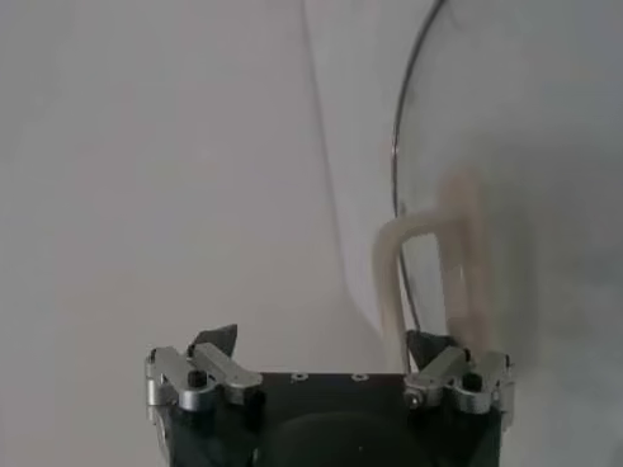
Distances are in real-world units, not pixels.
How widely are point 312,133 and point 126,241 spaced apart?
0.887 feet

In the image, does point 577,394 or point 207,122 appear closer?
point 577,394

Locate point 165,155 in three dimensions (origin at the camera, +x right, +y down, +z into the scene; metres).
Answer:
(-0.177, -0.094, 0.500)

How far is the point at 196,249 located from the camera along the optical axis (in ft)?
1.755

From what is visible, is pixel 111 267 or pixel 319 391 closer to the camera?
pixel 319 391

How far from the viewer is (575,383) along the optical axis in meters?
0.177

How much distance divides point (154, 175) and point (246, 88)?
0.154 meters

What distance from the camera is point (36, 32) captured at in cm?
44.1

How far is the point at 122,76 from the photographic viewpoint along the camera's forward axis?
0.469 metres

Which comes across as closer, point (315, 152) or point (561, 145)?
point (561, 145)

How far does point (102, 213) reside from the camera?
502 mm

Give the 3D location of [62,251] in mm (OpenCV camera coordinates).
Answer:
(-307, 23, 503)

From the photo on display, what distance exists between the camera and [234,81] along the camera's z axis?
49.4cm

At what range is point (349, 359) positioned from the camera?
61.5cm

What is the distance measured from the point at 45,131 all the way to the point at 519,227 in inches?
19.64

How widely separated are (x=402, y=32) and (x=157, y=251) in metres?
0.395

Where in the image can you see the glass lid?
[525, 190]

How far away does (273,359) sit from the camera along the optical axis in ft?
1.946
